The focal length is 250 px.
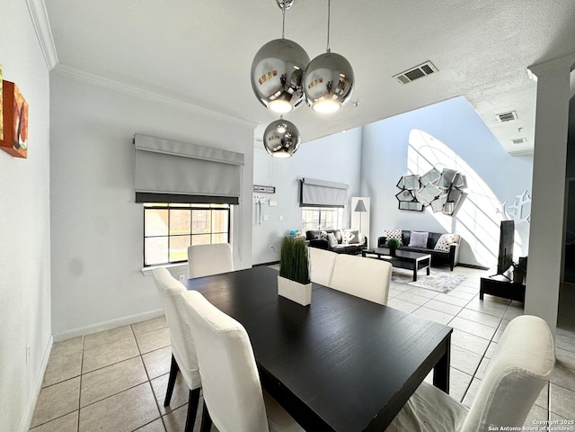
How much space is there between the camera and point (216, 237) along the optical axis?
3.62m

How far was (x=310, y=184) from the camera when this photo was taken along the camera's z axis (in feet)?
22.1

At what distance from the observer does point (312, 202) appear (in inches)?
271

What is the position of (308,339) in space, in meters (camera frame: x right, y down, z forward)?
(0.10, 0.57, 1.15)

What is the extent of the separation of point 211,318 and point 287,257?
2.69ft

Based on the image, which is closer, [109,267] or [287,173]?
[109,267]

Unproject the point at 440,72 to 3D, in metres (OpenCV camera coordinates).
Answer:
(1.38, -1.30, 2.25)

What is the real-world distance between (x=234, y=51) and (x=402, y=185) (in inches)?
256

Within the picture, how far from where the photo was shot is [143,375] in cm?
198

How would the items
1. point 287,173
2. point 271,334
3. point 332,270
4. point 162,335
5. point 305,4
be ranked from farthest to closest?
point 287,173 > point 162,335 > point 332,270 > point 305,4 > point 271,334

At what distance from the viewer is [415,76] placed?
234 centimetres

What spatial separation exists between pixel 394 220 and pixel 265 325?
23.1 feet

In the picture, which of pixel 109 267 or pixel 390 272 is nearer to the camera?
pixel 390 272

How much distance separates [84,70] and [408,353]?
3.40 metres

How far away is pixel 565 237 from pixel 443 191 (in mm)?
2386

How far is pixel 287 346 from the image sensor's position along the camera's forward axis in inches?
43.2

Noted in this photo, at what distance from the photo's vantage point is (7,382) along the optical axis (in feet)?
4.00

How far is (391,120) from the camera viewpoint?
302 inches

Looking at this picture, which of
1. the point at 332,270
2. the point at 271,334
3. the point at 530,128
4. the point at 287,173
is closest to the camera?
the point at 271,334

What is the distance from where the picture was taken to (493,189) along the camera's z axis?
19.3ft

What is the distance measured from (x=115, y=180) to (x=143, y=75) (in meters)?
1.11

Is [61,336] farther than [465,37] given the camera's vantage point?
Yes

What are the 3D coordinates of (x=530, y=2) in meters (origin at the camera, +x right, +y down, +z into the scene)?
(1.49, -1.31, 1.53)
